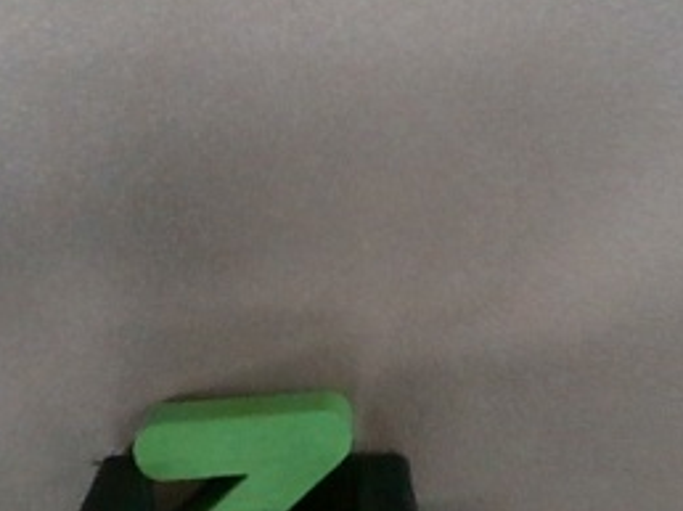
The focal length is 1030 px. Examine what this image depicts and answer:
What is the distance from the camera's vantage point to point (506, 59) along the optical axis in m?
0.14

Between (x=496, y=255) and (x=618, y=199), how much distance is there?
1.9 cm

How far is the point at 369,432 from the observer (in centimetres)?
15.9

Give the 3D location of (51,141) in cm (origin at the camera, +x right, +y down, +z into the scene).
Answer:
(-4.3, -1.7, 14.9)

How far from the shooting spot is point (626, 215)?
0.15 m

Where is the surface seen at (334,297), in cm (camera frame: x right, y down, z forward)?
(-0.1, 0.6, 15.4)

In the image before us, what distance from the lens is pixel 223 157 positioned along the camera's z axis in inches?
5.85

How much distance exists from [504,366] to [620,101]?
42 mm

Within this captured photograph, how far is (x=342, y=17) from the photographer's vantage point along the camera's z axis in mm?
142

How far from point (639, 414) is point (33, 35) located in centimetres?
10.5

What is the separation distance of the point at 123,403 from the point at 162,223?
0.097ft

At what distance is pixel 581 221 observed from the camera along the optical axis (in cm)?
14.9

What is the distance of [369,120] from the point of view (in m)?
0.15

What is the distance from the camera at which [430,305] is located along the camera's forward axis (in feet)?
0.50

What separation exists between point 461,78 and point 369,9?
1.6 cm

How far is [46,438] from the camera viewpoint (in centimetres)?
16.3

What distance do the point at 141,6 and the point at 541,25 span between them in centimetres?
5.7

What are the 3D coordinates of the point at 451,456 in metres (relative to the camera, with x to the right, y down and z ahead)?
(0.017, 0.030, 0.160)
